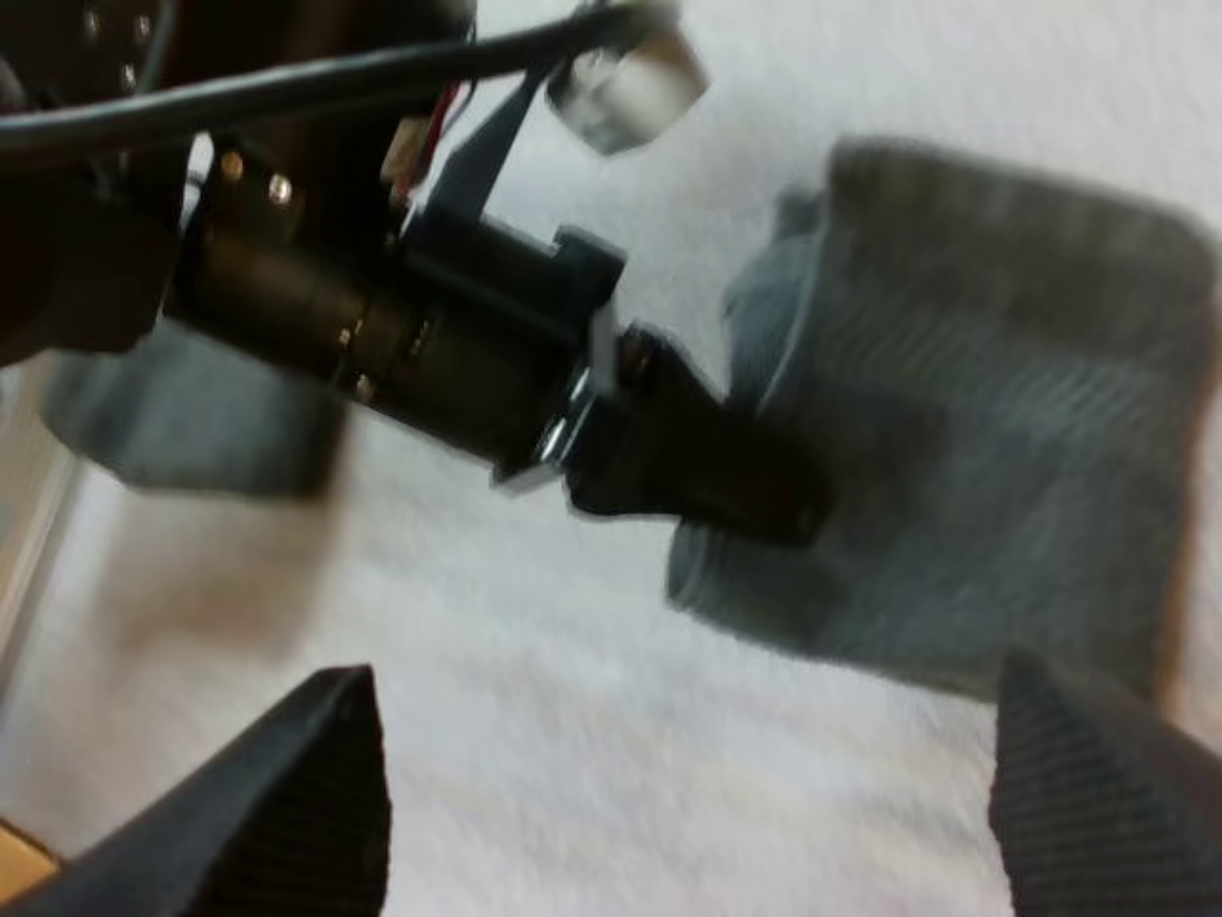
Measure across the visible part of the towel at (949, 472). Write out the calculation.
Physical size ≈ 18.5 cm
Edge pixels: (904, 681), (1017, 166)
Size in the image = √((1017 − 904)² + (681 − 166)²) = 527 px
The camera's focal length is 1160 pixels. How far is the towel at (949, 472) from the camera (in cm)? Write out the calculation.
Distance = focal length × physical size / size in the image = 1160 × 18.5 / 527 = 40.7 cm
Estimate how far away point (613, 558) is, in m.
0.49
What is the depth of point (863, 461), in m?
0.40
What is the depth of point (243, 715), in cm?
57.5
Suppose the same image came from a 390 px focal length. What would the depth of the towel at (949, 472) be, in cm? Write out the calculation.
Distance = focal length × physical size / size in the image = 390 × 18.5 / 527 = 13.7 cm
